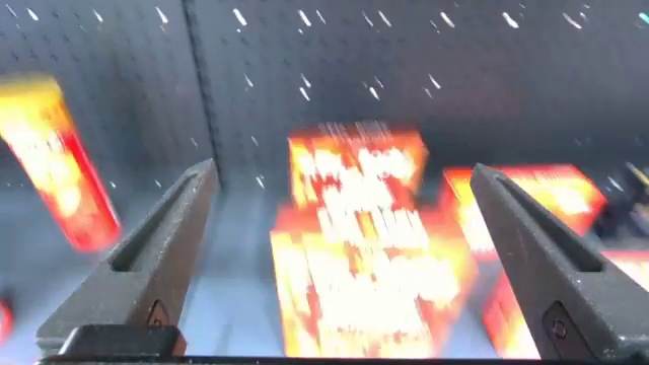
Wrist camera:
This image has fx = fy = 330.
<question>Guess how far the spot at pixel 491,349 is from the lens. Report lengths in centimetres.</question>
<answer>34.0 centimetres or so.</answer>
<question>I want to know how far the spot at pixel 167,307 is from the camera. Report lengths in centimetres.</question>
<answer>I'd say 8.2 centimetres.</answer>
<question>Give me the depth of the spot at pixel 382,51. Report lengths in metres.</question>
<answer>The camera is 0.423 metres from the spot at pixel 382,51.</answer>
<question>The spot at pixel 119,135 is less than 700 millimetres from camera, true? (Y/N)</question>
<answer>Y.</answer>
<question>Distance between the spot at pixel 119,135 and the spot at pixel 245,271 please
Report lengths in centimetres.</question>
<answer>About 28.6 centimetres apart.</answer>
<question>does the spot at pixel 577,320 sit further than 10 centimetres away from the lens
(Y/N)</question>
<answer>N.</answer>
